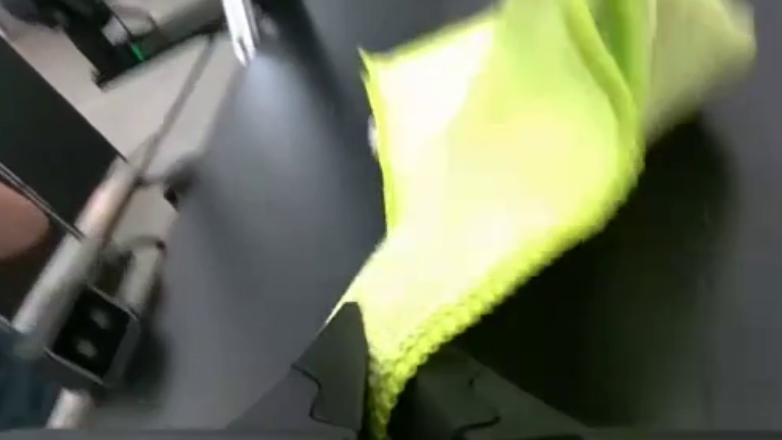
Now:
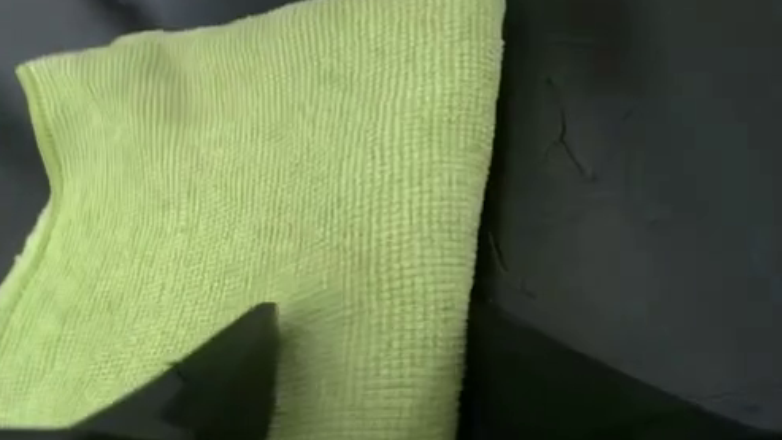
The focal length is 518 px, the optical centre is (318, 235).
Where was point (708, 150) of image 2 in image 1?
out of view
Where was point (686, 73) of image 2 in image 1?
out of view
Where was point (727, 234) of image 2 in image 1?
out of view
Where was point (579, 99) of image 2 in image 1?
out of view
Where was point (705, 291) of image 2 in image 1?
out of view
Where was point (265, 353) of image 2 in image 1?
on the gripper
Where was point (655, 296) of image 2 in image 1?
out of view
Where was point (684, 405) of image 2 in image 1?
on the gripper
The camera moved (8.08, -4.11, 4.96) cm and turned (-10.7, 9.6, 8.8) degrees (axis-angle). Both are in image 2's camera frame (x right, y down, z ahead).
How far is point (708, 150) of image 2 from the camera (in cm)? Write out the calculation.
Same point in image 1: out of view, so can't triangulate
Depth ≈ 10.1 cm
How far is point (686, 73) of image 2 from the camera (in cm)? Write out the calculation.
Same point in image 1: out of view, so can't triangulate
Depth ≈ 10.9 cm
